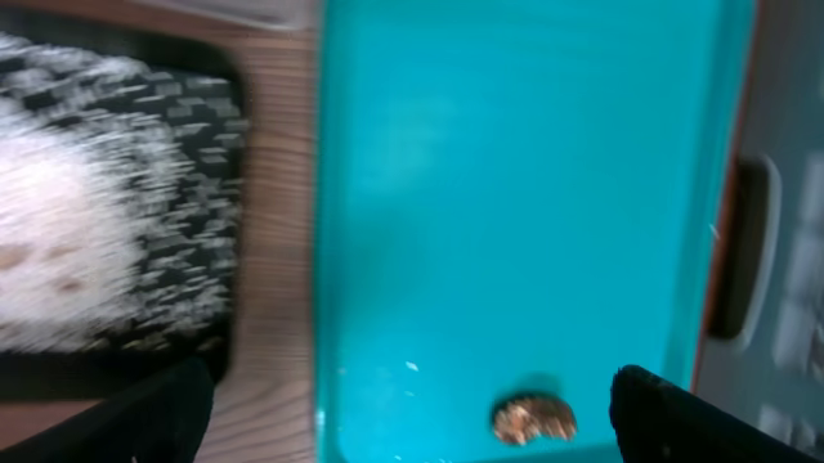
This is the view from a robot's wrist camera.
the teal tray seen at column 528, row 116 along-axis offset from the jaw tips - 22.2 cm
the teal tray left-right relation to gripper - Right
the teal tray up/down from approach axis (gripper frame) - 1.8 cm up
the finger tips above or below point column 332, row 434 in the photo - Above
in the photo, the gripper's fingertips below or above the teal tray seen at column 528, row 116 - Below
